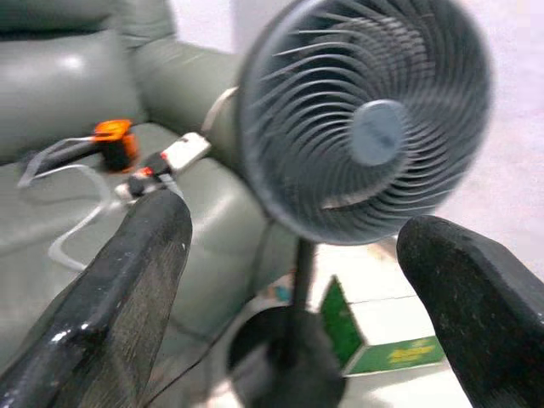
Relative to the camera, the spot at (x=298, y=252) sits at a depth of 595 mm.
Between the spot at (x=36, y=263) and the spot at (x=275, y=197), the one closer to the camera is the spot at (x=275, y=197).
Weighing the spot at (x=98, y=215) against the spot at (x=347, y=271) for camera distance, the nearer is the spot at (x=98, y=215).
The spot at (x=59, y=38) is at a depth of 828 mm.
